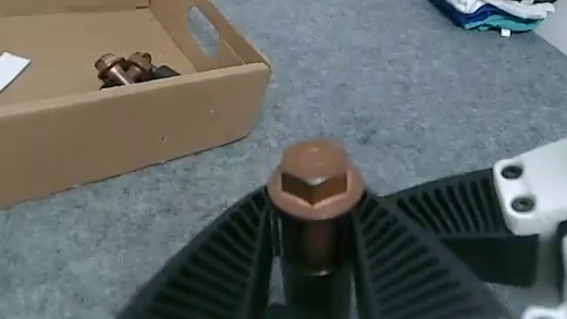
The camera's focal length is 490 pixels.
Please work out how wide the copper hex-head bolt at [315, 185] is. Tell me briefly. -> 0.02 meters wide.
please estimate depth for the copper hex-head bolt at [315, 185]
Tell me briefly. -> Maybe 0.10 meters.
